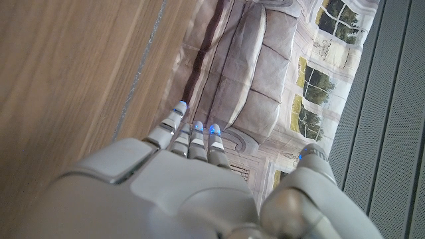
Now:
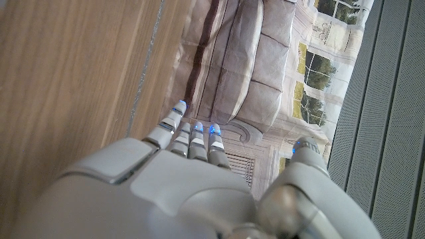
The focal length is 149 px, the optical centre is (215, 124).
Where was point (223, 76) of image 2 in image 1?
[222, 82]
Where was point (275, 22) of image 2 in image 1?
[277, 34]
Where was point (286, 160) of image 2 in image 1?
[281, 173]
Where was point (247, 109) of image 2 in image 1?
[244, 118]
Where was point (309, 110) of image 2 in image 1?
[306, 124]
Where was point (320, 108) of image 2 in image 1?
[317, 123]
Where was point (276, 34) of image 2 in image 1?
[277, 46]
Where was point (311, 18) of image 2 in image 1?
[312, 34]
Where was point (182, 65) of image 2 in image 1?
[182, 68]
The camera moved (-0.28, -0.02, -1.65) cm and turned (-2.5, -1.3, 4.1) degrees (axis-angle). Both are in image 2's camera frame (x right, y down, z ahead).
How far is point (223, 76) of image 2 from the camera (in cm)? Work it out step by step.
In image 1: (222, 82)
Lens distortion: small
With the camera's turn undone = (222, 82) rotated by (2.5, 1.3, -4.1) degrees = (222, 74)
Disparity in y = 74 - 76 = -2 px, too small to triangulate
Depth ~ 57.3 cm
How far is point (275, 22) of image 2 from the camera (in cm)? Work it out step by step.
In image 1: (277, 34)
Lens distortion: small, but non-square pixels can throw off triangulation
Depth ~ 61.4 cm
